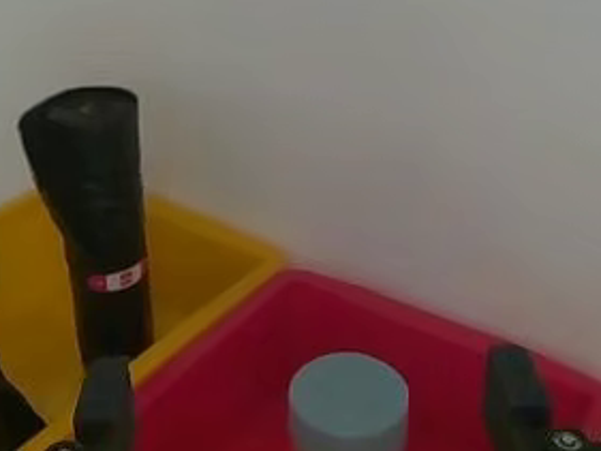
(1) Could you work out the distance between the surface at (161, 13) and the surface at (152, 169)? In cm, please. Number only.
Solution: 10
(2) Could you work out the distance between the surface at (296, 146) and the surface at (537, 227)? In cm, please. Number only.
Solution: 13
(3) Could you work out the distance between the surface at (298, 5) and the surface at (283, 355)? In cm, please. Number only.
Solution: 18
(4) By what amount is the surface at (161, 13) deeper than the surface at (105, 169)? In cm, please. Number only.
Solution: 6
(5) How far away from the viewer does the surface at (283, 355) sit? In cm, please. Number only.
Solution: 45
